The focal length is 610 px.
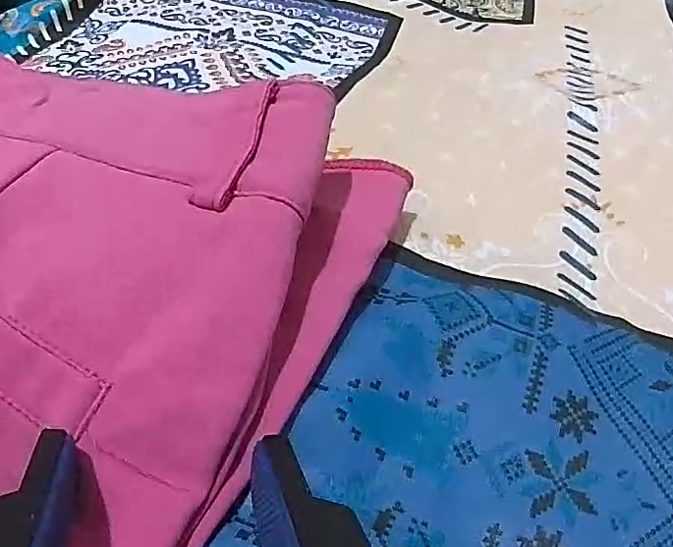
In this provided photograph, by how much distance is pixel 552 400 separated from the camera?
14.6cm

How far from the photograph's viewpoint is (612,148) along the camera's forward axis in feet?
0.737

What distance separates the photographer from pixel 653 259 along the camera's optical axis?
0.188 m

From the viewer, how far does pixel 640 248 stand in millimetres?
191

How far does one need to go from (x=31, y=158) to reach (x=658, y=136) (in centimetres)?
23.3

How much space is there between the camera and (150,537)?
0.104 metres

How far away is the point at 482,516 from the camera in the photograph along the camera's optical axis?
12.6 centimetres

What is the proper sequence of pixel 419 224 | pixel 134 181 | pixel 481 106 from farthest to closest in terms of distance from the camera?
pixel 481 106 > pixel 419 224 > pixel 134 181

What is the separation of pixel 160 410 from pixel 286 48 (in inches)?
9.18

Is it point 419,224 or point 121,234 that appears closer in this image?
point 121,234

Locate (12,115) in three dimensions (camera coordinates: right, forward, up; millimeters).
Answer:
(-100, 168, 52)

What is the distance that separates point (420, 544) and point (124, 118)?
139 millimetres

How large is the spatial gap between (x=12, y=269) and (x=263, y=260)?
0.198 feet

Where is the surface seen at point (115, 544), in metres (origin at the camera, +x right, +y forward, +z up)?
(-0.039, 0.101, -0.052)

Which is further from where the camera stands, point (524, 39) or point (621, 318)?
point (524, 39)

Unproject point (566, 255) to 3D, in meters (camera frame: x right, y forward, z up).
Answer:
(0.077, 0.192, 0.006)

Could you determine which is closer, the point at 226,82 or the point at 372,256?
the point at 372,256

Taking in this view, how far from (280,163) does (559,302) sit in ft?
0.294

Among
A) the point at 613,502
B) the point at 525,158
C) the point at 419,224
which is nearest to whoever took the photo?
the point at 613,502

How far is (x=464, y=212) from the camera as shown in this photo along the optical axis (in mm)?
204

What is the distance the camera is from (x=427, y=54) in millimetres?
303

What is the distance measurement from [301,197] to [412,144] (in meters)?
0.091

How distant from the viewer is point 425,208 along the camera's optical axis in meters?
0.203
